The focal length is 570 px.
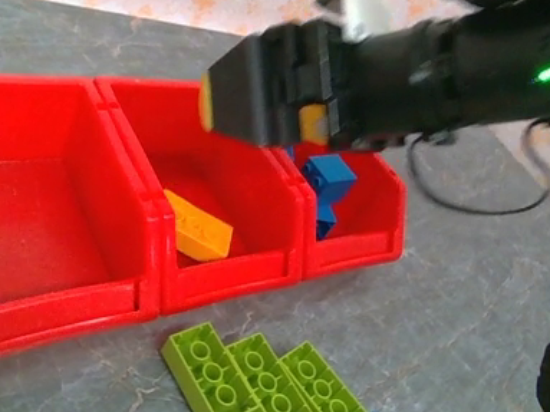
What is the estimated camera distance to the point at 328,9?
314 millimetres

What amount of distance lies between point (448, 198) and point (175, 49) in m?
0.37

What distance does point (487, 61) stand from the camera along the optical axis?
25.4cm

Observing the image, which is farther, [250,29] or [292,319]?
[250,29]

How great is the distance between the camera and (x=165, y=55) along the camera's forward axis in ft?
2.07

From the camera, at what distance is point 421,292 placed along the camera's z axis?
0.54 m

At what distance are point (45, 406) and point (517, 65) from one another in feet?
1.00

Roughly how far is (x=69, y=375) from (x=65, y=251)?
90 mm

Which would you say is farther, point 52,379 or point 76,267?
point 76,267

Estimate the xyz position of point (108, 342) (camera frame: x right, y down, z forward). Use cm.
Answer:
(-10.7, 8.7, 36.5)

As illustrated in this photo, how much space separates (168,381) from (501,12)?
28.6 centimetres

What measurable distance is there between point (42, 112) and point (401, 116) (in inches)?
10.34

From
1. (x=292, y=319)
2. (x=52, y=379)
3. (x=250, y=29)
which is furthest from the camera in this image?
(x=250, y=29)

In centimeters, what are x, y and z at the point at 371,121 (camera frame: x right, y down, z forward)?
(5.0, -4.5, 29.5)

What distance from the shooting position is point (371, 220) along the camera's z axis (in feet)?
1.71

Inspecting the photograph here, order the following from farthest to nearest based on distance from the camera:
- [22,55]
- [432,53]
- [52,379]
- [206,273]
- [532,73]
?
[22,55] → [206,273] → [52,379] → [432,53] → [532,73]

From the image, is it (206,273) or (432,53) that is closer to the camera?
(432,53)

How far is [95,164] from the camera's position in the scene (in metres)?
0.40

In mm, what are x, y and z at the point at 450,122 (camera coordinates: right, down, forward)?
(86, -41, 278)

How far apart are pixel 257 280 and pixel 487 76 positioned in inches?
8.66

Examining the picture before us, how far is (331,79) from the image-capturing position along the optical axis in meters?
0.28

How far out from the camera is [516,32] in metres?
0.25

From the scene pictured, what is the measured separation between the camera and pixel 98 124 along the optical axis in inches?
15.26
